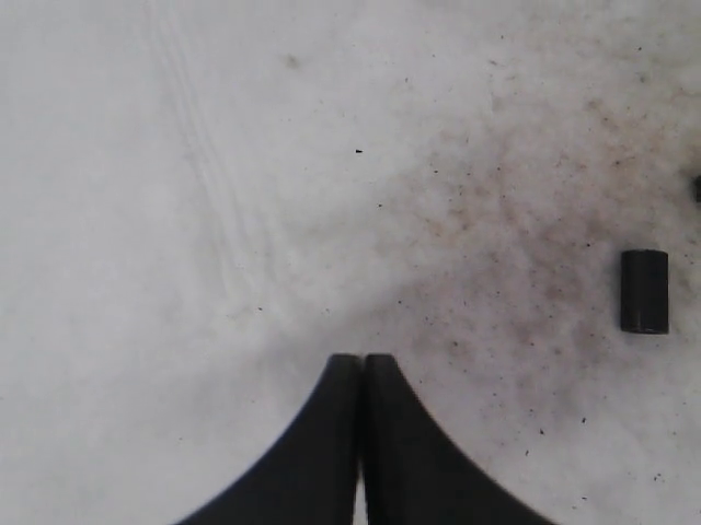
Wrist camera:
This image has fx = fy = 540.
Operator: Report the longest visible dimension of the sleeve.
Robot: 1.3 inches
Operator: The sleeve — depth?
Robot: 8.8 inches
